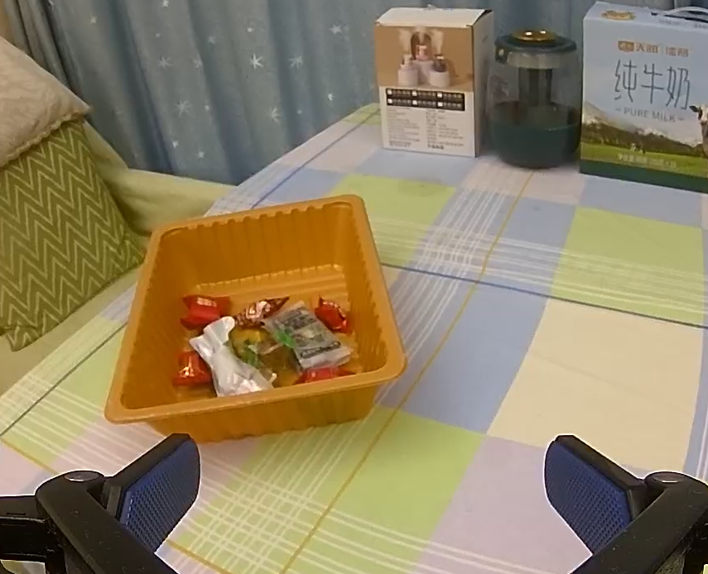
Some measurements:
Which one is less deep in the scene, the spot at (x=627, y=8) or the spot at (x=5, y=0)?
The spot at (x=627, y=8) sits closer.
camera to the spot at (x=579, y=475) distance pls
Somewhere near 11.0 centimetres.
If I'm looking through this camera, how far away is the spot at (x=109, y=193)?
130.4 centimetres from the camera.
I need the actual distance from the spot at (x=627, y=8) to the spot at (x=5, y=0), not the on-screen one.
Looks like 149.7 centimetres.
What's the camera depth reading for the spot at (x=26, y=550)?
Somewhere near 8.0 centimetres.
Compare the spot at (x=583, y=302) with the spot at (x=214, y=106): which one is closer to the camera?
The spot at (x=583, y=302) is nearer the lens.
